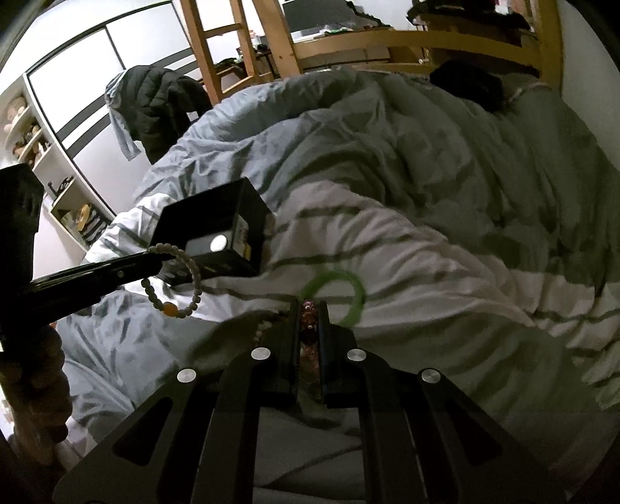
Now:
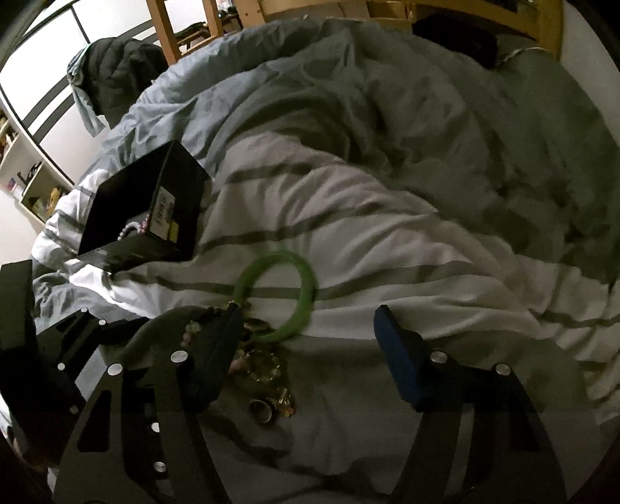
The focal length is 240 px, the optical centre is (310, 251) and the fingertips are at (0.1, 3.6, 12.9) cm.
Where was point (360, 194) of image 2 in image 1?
[396, 228]
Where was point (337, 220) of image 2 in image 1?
[381, 246]
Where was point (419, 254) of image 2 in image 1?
[434, 265]
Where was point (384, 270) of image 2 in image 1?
[412, 277]
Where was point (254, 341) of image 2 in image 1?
[316, 333]
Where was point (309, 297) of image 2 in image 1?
[360, 302]
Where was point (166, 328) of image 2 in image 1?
[239, 328]
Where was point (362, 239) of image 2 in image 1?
[398, 258]
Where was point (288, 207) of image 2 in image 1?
[345, 237]
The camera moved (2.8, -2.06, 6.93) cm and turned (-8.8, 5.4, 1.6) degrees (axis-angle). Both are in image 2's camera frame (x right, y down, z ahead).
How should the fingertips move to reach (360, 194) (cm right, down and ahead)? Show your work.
Match in image 1: (396, 228)
Lens distortion: too large to triangulate
Estimated depth ≈ 14.8 cm
Right of the camera = (x - centre x) * depth / focal length = (360 - 310) * 14.8 / 240 = 3.1 cm
Down from the camera = (y - centre y) * depth / focal length = (194 - 251) * 14.8 / 240 = -3.5 cm
Offset = (right, down, depth) - fingertips = (3.1, -3.5, 14.8) - (0.1, 3.6, 12.9) = (3.0, -7.1, 1.9) cm
Between the fingers? no
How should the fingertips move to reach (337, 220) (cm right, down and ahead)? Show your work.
Match in image 1: (381, 246)
Lens distortion: too large to triangulate
Estimated depth ≈ 14.9 cm
Right of the camera = (x - centre x) * depth / focal length = (337 - 310) * 14.9 / 240 = 1.7 cm
Down from the camera = (y - centre y) * depth / focal length = (220 - 251) * 14.9 / 240 = -1.9 cm
Offset = (right, down, depth) - fingertips = (1.7, -1.9, 14.9) - (0.1, 3.6, 12.9) = (1.6, -5.5, 2.0) cm
Between the fingers? no
